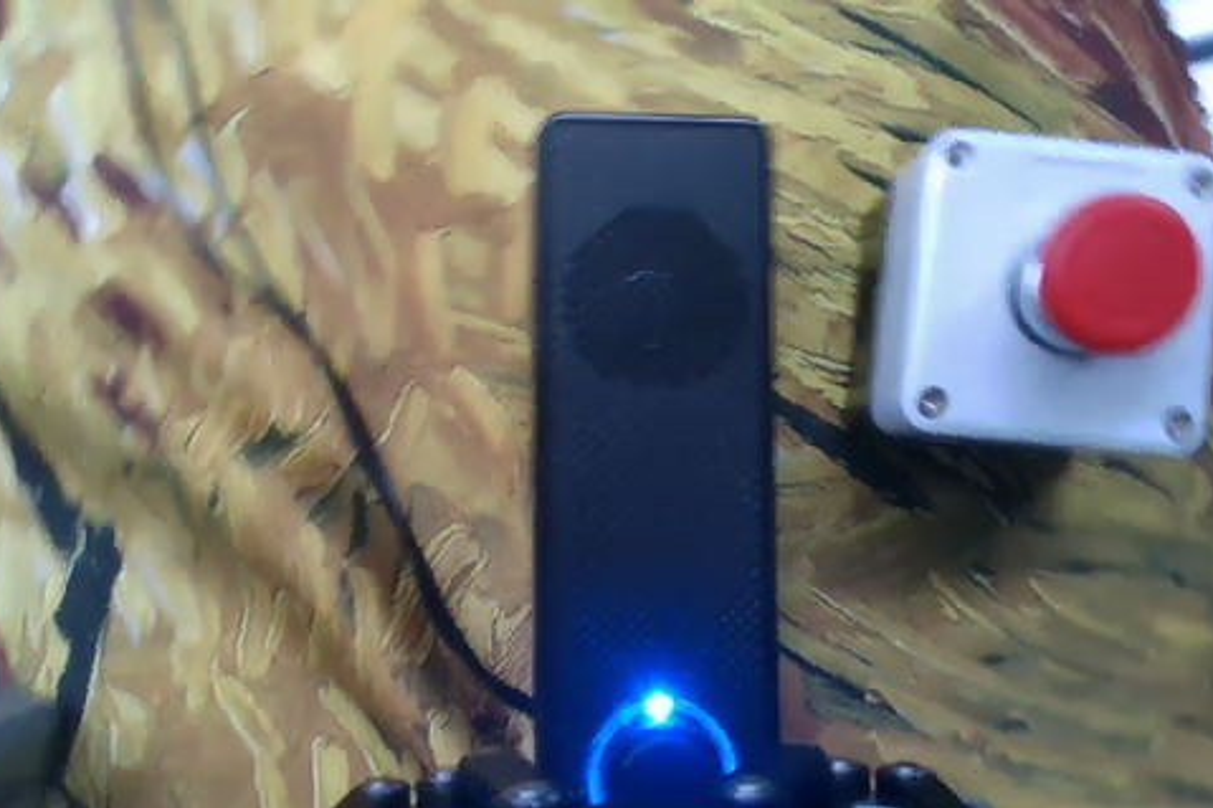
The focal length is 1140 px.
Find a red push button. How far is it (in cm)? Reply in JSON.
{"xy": [1123, 249], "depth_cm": 23.1}
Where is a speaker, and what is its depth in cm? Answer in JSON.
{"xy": [657, 528], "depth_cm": 27.1}
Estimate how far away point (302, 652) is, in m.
0.316
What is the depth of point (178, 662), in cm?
31.6
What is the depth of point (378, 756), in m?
0.317
